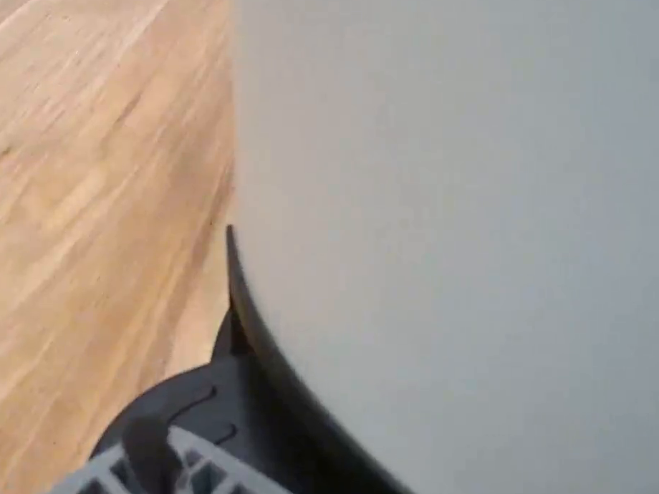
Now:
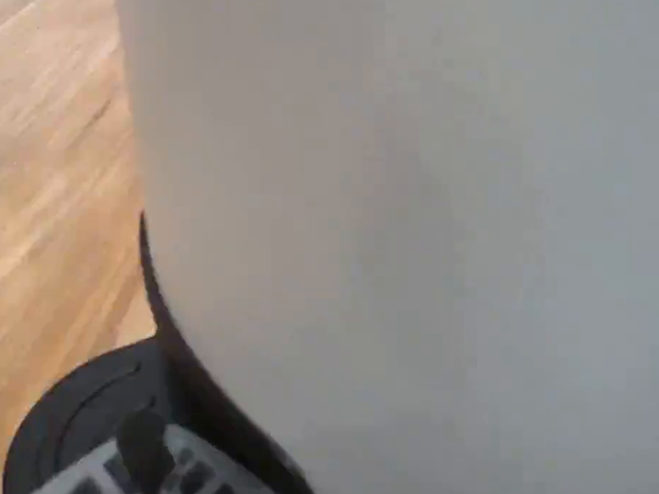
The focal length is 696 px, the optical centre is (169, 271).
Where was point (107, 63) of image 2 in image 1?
[132, 53]
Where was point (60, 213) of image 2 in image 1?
[99, 212]
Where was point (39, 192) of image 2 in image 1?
[74, 189]
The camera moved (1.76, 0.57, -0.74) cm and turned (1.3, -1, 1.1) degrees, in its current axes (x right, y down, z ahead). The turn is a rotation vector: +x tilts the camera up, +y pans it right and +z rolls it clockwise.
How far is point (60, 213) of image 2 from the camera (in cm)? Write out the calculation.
In image 1: (99, 212)
Lens distortion: small
Without the rotation = (99, 212) rotated by (-1.3, 1, -1.1) degrees = (110, 229)
Shift in x = 110 − 60 = 50 px
Pixels from centre = 110 − 169 = -59 px
Depth = (focal length × move right − pixels from centre × move ahead) / shift = (696 × 1.76 − (-59) × (-0.74)) / 50 = (1224.96 − 43.66) / 50 = 1181.3 / 50 = 23.6 cm
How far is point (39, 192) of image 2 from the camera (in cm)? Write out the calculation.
In image 1: (74, 189)
Lens distortion: small
Without the rotation = (74, 189) rotated by (-1.3, 1, -1.1) degrees = (85, 207)
Shift in x = 85 − 39 = 46 px
Pixels from centre = 85 − 169 = -84 px
Depth = (focal length × move right − pixels from centre × move ahead) / shift = (696 × 1.76 − (-84) × (-0.74)) / 46 = (1224.96 − 62.16) / 46 = 1162.8 / 46 = 25.3 cm
